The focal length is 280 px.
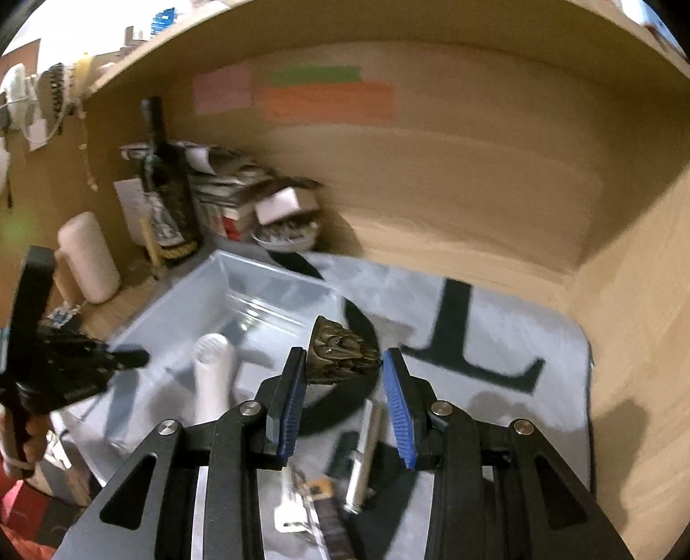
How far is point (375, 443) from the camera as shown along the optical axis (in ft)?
0.662

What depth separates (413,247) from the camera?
1.401ft

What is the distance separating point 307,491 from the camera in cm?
16.8

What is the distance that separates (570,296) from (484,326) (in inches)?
7.11

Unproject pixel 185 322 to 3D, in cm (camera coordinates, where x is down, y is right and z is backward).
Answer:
(4.7, -17.9, -27.0)

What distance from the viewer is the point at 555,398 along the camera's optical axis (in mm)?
214

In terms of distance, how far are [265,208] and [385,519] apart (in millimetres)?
408

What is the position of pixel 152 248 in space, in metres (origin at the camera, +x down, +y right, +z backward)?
(-0.060, -0.342, -0.406)

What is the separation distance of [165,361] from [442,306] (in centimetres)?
33.9

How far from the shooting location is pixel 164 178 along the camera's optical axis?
0.976 feet

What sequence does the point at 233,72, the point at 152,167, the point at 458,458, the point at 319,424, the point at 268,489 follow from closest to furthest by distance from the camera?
the point at 458,458 < the point at 268,489 < the point at 319,424 < the point at 152,167 < the point at 233,72

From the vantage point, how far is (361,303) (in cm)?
34.4

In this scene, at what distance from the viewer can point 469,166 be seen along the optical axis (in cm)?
32.3

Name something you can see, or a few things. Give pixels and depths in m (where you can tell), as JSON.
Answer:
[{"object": "grey mat", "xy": [507, 333], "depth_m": 0.291}, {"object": "silver metal cylinder", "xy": [366, 454], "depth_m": 0.191}, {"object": "white handheld fabric shaver", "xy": [214, 373], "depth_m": 0.218}, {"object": "small bronze-coloured ornament", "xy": [339, 358], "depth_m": 0.117}, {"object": "clear plastic bin", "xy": [243, 284]}, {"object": "dark flat bar", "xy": [332, 526], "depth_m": 0.138}]

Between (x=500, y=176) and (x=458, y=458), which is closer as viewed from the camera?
(x=458, y=458)

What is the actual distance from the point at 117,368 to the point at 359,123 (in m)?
0.408

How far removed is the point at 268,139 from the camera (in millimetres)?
409
